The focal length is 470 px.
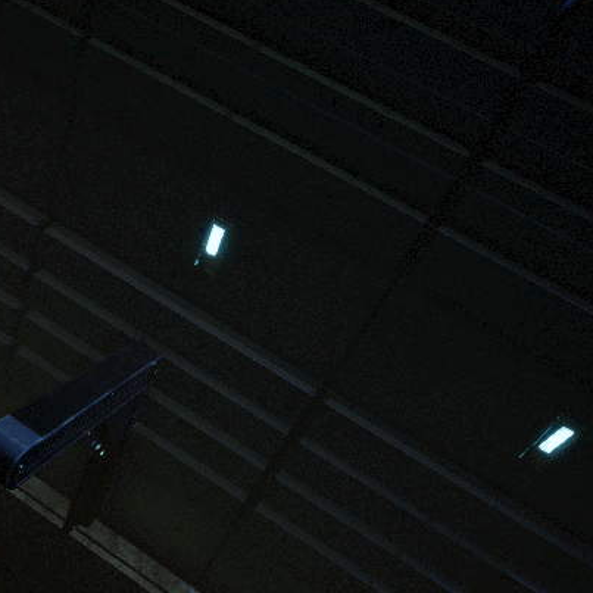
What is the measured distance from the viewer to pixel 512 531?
758cm

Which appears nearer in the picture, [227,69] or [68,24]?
[227,69]

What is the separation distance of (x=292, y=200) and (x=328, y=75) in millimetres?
1677

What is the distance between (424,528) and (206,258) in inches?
234

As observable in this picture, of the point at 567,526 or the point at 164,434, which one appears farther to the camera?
the point at 164,434

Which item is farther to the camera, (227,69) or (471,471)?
(471,471)

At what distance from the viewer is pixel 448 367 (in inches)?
294

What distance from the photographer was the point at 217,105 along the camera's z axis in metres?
7.25

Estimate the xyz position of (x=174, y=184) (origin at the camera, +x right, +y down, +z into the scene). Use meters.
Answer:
(-2.04, -1.80, 7.85)

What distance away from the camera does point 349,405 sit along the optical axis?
26.3 feet

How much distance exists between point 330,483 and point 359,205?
475 cm

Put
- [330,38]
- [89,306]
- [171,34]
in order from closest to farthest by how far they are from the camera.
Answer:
[330,38]
[171,34]
[89,306]

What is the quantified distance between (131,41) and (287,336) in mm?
5033

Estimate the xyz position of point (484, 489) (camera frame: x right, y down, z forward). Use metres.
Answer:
(3.05, 3.18, 7.75)

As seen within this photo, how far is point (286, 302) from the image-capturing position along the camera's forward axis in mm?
7846

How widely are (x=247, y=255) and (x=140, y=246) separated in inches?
79.5

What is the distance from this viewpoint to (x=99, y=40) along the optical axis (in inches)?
294

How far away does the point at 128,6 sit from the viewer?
7172mm

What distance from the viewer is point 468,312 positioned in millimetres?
7091

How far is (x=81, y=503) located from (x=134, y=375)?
397 centimetres

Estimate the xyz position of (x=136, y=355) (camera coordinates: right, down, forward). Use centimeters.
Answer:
(-284, 105, 798)

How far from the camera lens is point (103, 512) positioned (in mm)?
10110

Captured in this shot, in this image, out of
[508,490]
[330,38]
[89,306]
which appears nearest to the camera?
[330,38]
